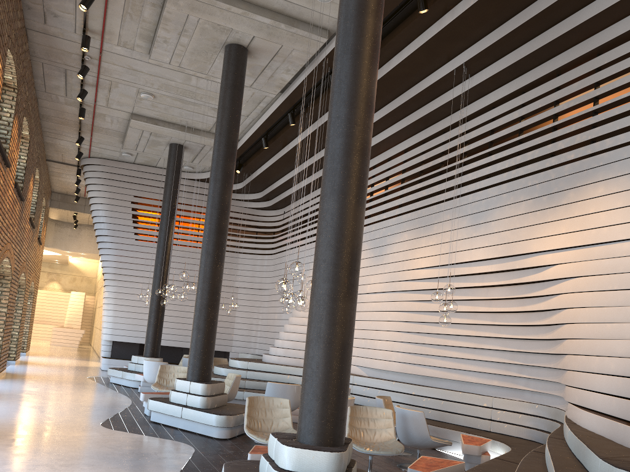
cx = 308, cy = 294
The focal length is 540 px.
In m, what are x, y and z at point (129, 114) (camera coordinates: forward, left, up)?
(12.23, 4.04, 4.06)

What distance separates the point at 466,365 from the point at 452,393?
54cm

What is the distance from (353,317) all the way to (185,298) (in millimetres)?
5895

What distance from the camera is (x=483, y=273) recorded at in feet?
26.1

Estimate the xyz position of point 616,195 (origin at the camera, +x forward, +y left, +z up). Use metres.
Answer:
(5.93, -3.36, 1.08)

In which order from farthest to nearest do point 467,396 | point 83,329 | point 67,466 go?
point 83,329 → point 467,396 → point 67,466

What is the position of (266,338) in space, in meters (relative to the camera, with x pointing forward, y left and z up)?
(15.81, 1.22, -1.29)

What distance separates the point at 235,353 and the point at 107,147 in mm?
6817

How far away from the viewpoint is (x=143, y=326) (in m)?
16.1

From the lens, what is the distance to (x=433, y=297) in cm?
751

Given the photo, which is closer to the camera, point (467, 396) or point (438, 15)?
point (438, 15)

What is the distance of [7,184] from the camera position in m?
9.23

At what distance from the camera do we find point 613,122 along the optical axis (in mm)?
6071

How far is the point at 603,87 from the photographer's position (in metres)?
6.33

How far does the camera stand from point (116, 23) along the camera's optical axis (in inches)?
336

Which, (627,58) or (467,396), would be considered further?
(467,396)

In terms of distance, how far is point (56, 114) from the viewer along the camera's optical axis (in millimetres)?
12668

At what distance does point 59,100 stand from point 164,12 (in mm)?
5167

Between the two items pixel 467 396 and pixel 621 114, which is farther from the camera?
pixel 467 396

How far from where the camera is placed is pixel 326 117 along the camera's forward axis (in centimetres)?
1057

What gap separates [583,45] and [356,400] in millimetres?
6645

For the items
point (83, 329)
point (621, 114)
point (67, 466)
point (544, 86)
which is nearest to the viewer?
point (67, 466)

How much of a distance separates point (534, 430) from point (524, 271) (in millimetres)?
2308
